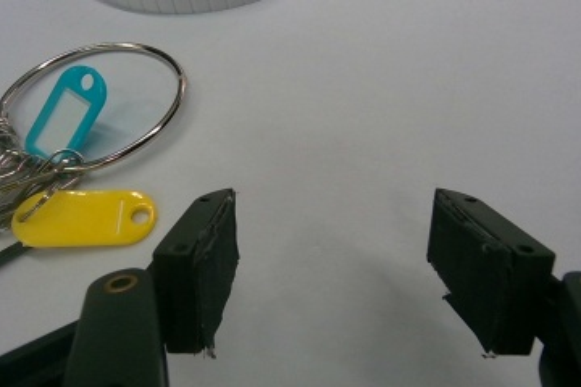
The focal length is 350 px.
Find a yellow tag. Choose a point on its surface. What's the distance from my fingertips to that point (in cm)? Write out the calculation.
Where the fingertips would meet: pixel (330, 213), depth: about 11.2 cm
Yellow tag: pixel (83, 218), depth: about 12.9 cm
Ahead = object depth - fingertip depth = 12.9 - 11.2 = 1.7 cm
Right of the fingertips: about -9.0 cm
Down from the fingertips: about 0.3 cm
Straight-line distance = sqrt(ahead^2 + right^2 + down^2) = sqrt(1.7^2 + (-9.0)^2 + 0.3^2) = 9.2 cm
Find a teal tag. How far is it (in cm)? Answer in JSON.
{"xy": [66, 108], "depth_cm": 14.6}
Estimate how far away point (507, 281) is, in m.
0.066
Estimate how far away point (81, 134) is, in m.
0.146
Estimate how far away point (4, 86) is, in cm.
17.6
